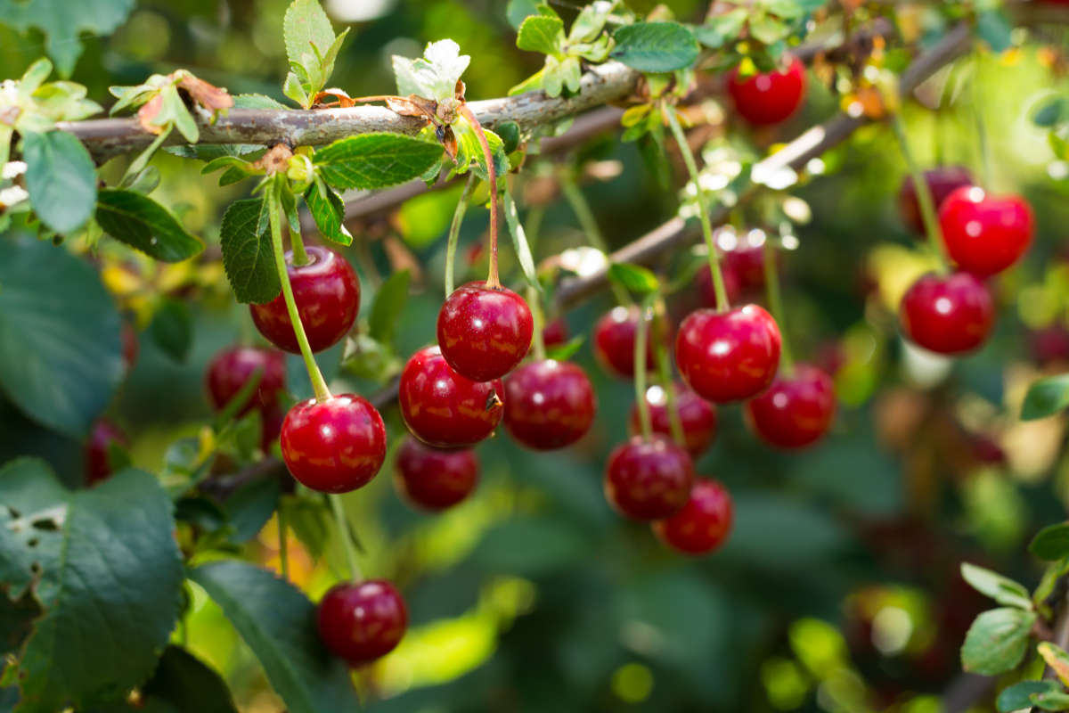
Prompt: From the red cherry at (314, 303), how far is the cherry stem at (289, 290)?
Response: 20 mm.

Prompt: Does the green leaf at (375, 160) have a width larger than 21 mm?
Response: No.

Prompt: Give me the width of the red cherry at (314, 303), please.
Response: 18 mm.

Prompt: What's the overall length of the cherry stem at (289, 290)?
Response: 39 mm.

